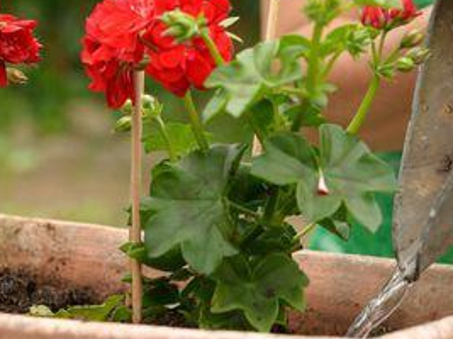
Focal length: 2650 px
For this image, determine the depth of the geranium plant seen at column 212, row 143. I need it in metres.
1.7 metres
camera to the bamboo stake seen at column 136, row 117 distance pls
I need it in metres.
1.6 metres
